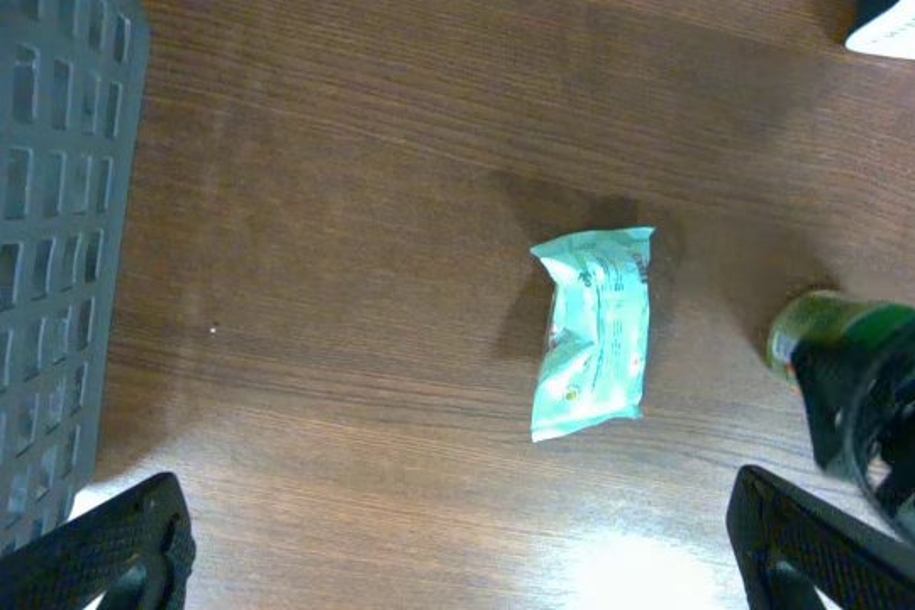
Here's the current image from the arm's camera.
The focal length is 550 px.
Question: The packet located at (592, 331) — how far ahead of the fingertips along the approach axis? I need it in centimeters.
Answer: 19.8

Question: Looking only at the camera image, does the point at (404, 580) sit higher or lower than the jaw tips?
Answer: Lower.

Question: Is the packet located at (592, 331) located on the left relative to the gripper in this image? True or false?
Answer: False.

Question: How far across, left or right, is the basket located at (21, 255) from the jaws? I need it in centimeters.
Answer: 18.8 to the left

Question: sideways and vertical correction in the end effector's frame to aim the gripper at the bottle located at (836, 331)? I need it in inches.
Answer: 7.7 to the right / 2.6 down

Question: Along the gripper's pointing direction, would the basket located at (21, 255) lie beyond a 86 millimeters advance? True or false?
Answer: True.

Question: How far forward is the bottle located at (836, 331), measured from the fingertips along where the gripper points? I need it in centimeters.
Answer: 18.1

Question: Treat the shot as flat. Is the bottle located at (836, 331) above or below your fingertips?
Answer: Above.

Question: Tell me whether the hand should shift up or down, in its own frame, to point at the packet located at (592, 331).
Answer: down

